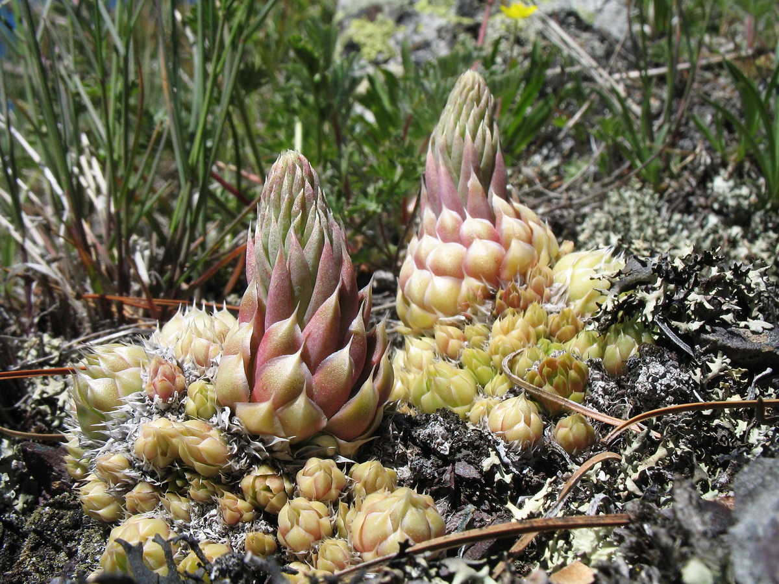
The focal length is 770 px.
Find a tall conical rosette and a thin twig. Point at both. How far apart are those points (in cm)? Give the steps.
Tall conical rosette: pixel (304, 322), depth ~ 20.9 cm
Thin twig: pixel (500, 534), depth ~ 18.8 cm
Difference across the image ~ 7.1 cm
Depth difference = 20.9 - 18.8 = 2.1 cm
Total distance = sqrt(difference across the image**2 + depth difference**2) = sqrt(7.1**2 + 2.1**2) = 7.4 cm
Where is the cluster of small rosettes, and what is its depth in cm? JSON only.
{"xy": [530, 350], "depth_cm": 23.6}
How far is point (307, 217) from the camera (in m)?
0.208
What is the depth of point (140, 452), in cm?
20.6
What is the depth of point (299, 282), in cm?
20.6
